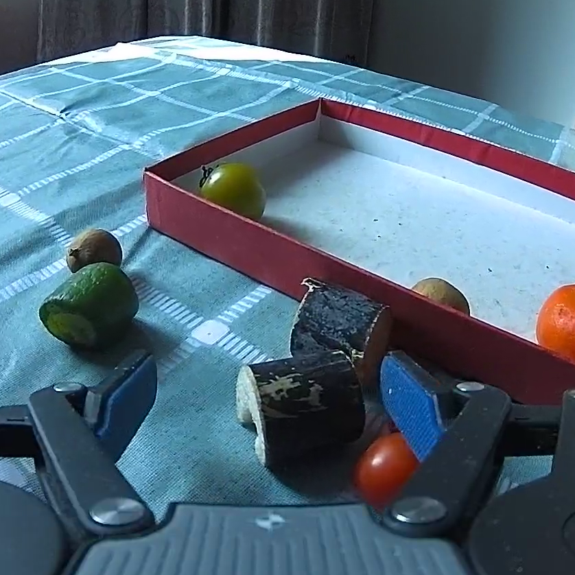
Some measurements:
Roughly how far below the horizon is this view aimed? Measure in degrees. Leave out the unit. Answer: 38
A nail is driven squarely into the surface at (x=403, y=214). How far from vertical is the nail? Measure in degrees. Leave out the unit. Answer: 1
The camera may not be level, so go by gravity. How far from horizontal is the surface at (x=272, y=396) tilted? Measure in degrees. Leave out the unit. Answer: 18
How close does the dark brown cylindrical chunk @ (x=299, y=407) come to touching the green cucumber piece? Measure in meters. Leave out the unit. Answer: 0.058
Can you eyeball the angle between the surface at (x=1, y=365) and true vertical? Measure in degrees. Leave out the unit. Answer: 90
